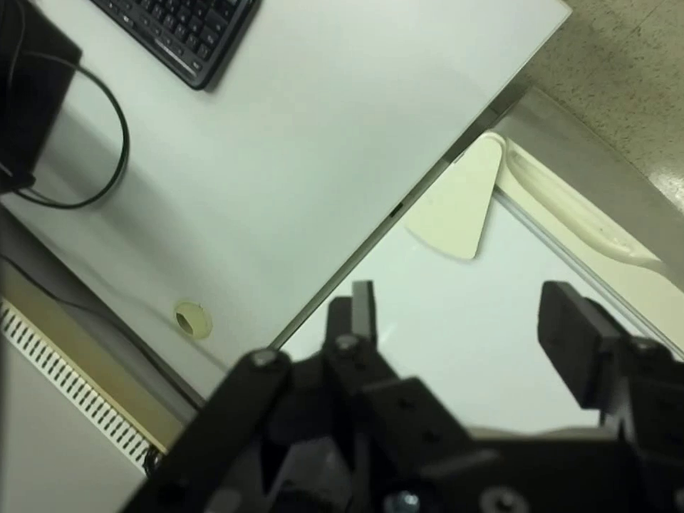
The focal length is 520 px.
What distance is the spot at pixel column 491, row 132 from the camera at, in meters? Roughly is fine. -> Depth: 0.47 m.
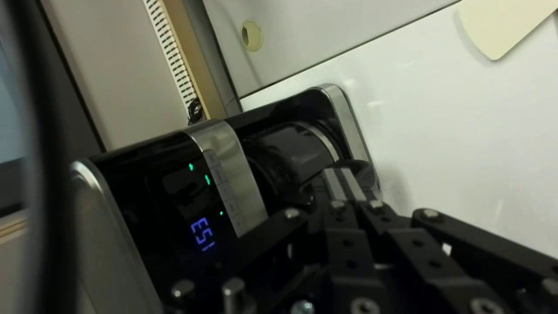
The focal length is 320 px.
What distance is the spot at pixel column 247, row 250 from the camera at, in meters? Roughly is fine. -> Depth: 0.10 m.
